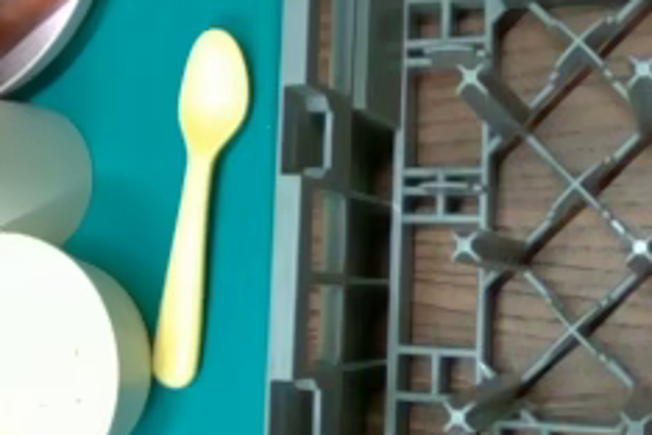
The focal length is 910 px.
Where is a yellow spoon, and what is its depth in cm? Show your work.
Position in the image: (215, 82)
Endpoints: (182, 384), (221, 33)
Span in the image = sqrt((221 - 182)^2 + (384 - 33)^2) = 353 px
True span ≈ 15.7 cm
Depth = focal length * true span / span in the image = 910 * 15.7 / 353 = 40.5 cm
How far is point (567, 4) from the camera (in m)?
0.359
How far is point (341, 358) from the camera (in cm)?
32.8
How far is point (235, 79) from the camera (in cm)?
40.0
